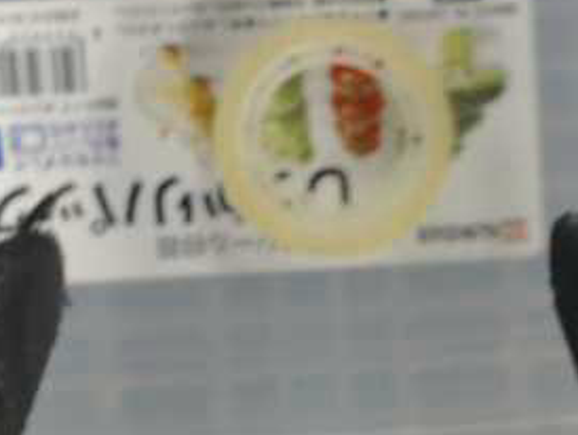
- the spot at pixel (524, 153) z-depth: 248 mm.
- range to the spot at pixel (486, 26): 245 mm.
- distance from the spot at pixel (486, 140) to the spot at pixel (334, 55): 32 mm.
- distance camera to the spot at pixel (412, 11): 245 mm.
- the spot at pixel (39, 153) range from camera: 251 mm.
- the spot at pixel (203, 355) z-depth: 256 mm.
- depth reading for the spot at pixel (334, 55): 246 mm.
